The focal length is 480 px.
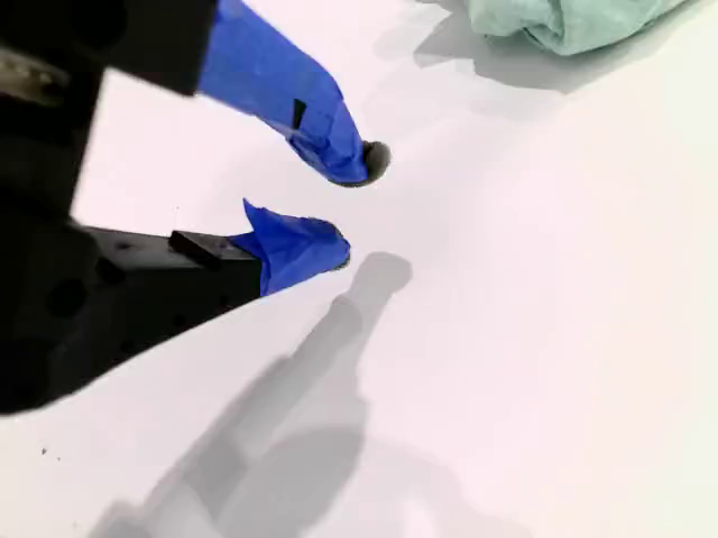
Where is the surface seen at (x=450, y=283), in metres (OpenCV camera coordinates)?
(0.023, 0.009, 0.164)

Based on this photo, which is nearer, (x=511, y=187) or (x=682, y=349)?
(x=682, y=349)

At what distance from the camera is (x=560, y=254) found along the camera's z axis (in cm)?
15.2

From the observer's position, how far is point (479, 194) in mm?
186

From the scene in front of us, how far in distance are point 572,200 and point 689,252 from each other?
0.04 m

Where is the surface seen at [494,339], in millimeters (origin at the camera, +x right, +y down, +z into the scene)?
(33, 26, 144)

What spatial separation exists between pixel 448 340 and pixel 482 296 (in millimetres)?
19

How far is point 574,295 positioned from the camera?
141mm

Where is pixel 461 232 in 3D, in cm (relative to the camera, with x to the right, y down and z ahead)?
(2.8, -1.1, 17.6)

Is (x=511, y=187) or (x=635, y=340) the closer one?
(x=635, y=340)

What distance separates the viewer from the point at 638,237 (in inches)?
5.68

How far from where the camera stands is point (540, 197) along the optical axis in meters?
0.17

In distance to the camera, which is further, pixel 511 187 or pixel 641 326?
pixel 511 187

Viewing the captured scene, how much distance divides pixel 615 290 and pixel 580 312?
0.01 m

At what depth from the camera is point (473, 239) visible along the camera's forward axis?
171 millimetres

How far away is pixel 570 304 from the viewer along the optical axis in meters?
0.14

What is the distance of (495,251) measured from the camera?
0.16 m

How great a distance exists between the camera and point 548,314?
5.55 inches

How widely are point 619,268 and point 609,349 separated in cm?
2.7
